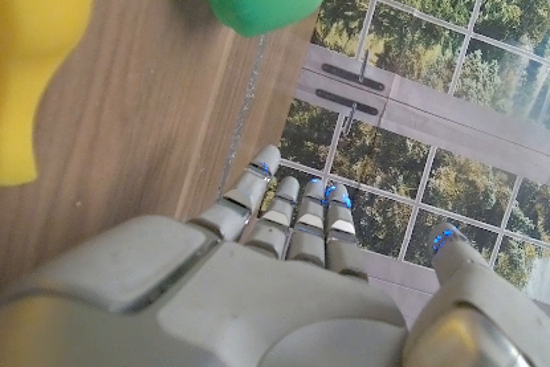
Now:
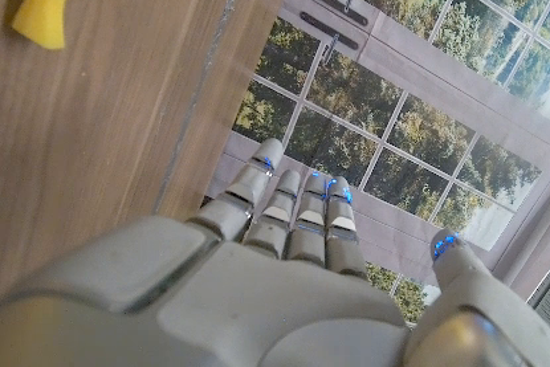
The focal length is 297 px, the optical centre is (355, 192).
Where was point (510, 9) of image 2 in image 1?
[528, 48]
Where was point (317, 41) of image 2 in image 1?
[335, 114]
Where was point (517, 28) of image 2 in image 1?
[539, 64]
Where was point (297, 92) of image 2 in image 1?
[321, 167]
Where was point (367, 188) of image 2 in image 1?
[408, 256]
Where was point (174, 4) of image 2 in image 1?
[192, 100]
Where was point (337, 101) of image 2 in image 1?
[363, 169]
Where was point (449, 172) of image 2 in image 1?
[497, 224]
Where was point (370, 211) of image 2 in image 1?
[415, 281]
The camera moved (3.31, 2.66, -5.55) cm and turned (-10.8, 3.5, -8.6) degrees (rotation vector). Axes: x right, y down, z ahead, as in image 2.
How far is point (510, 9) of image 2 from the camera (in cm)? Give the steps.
Same point in image 1: (528, 48)
Lens distortion: small, but non-square pixels can throw off triangulation
Depth ≈ 61.6 cm
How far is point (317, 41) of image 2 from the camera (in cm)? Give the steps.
Same point in image 1: (335, 114)
Lens distortion: small, but non-square pixels can throw off triangulation
Depth ≈ 59.5 cm
